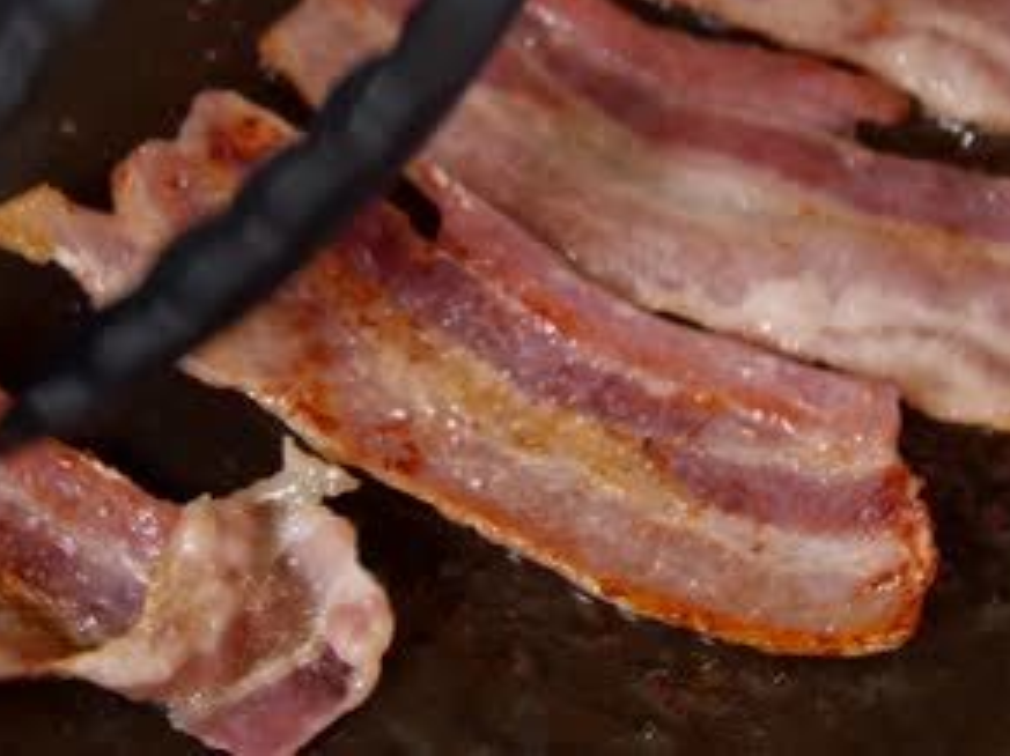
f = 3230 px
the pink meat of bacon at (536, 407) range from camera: 52.1 cm
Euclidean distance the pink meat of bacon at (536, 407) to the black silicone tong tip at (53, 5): 12.0 cm
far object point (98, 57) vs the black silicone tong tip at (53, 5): Point (98, 57)
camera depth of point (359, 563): 50.7 cm
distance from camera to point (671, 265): 53.2 cm
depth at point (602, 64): 54.9 cm
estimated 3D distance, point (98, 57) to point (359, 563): 10.3 cm
